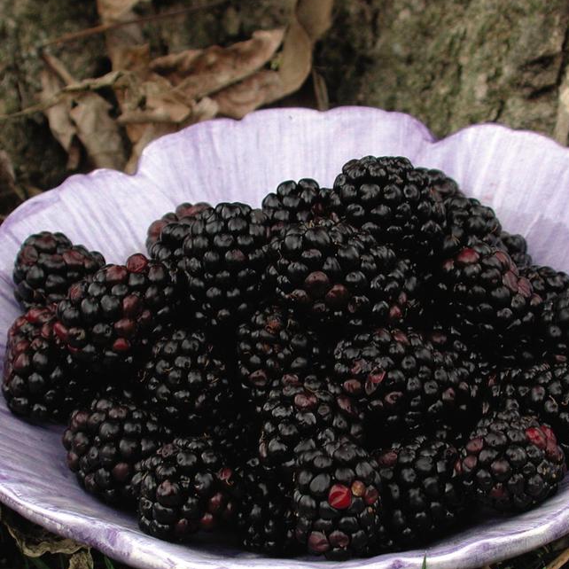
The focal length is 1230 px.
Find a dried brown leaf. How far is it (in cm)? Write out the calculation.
Location: (216, 63)
Edges: (165, 77), (280, 43)
Span in pixels = √((280 − 165)² + (77 − 43)²) = 120 px
Physical span ≈ 3.6 cm
Depth = focal length × physical span ÷ span in pixels = 1230 × 3.6 ÷ 120 = 36.9 cm
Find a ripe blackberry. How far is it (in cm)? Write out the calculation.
Location: (339, 276)
Edges: (270, 254), (412, 299)
Span in pixels = √((412 − 270)² + (299 − 254)²) = 149 px
Physical span ≈ 3.1 cm
Depth = focal length × physical span ÷ span in pixels = 1230 × 3.1 ÷ 149 = 25.6 cm
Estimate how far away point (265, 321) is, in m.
0.26
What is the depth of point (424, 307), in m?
0.27
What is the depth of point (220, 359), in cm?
26.4
